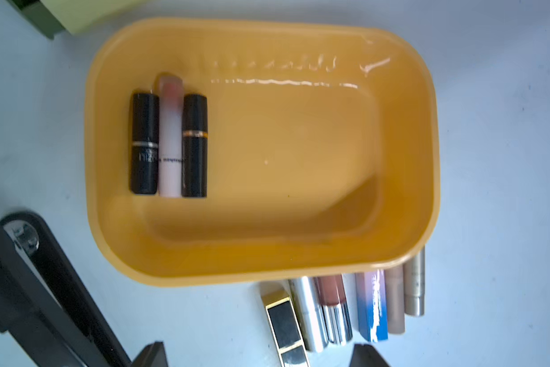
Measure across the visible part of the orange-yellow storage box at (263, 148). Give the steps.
Physical span ≈ 24.7 cm
Opposite edges: (84, 155), (438, 143)
Span in pixels = √((438 - 84)² + (155 - 143)²) = 354 px
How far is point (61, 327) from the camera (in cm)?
20.5
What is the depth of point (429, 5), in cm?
30.0
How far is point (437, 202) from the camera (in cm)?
22.4
